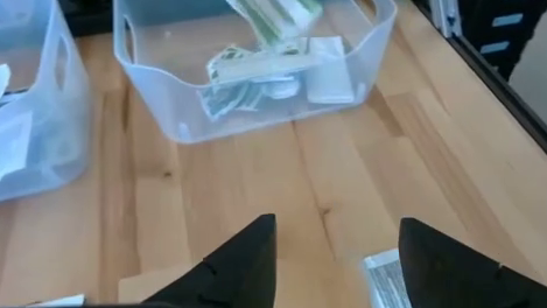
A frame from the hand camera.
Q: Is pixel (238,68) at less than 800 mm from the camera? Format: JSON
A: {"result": true}
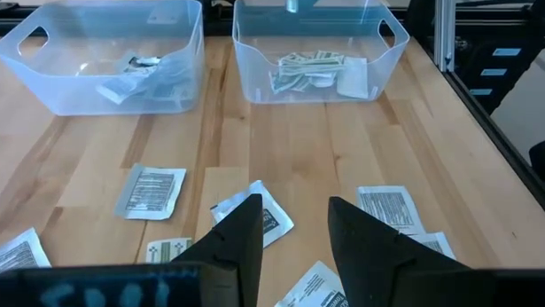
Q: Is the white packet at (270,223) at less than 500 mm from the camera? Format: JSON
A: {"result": true}
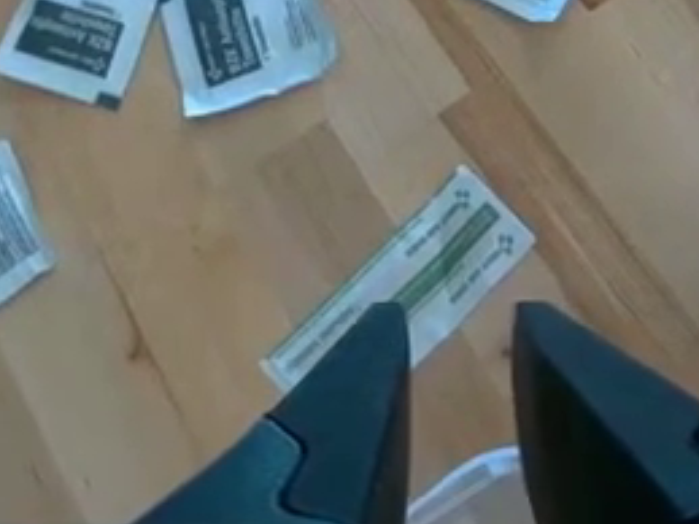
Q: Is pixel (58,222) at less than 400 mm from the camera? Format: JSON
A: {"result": true}
